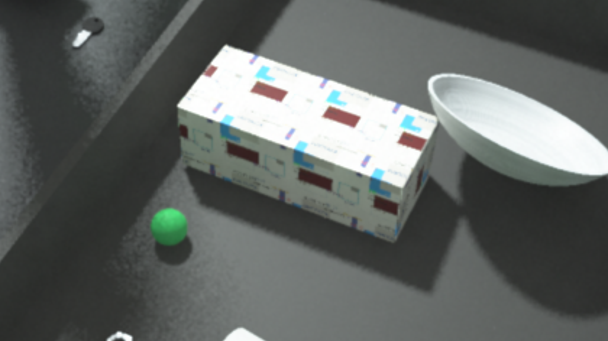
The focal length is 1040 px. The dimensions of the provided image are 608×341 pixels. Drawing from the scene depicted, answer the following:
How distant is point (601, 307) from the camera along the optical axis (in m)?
0.733

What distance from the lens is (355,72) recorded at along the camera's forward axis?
87.5 cm

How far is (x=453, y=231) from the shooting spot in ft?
2.538

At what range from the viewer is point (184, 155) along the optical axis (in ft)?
2.623

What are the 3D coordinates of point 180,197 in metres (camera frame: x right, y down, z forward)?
(-0.095, 0.020, 0.794)

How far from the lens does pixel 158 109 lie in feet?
2.685

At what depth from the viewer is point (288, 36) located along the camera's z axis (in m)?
0.901

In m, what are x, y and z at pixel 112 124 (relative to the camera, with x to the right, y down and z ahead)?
(-0.139, -0.033, 0.754)

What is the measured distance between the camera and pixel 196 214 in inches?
30.87

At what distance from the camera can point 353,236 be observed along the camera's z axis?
77.2 cm

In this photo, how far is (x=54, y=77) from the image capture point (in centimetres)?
87.6

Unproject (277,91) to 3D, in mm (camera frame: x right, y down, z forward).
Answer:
(-20, -59, 774)
